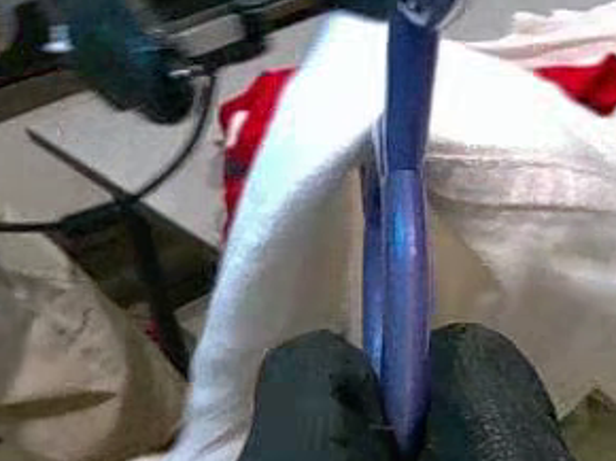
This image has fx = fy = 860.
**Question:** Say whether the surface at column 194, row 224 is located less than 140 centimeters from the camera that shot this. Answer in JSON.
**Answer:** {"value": true}

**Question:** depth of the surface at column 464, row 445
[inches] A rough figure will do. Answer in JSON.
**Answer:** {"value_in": 3}

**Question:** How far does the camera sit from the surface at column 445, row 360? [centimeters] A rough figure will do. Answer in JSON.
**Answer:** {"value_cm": 8}

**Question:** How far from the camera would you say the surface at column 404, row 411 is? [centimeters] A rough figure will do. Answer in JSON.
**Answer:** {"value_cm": 8}

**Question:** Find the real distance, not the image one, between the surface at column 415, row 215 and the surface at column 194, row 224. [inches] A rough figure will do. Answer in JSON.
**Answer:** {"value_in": 23}

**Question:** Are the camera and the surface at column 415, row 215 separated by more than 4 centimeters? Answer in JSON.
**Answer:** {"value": true}

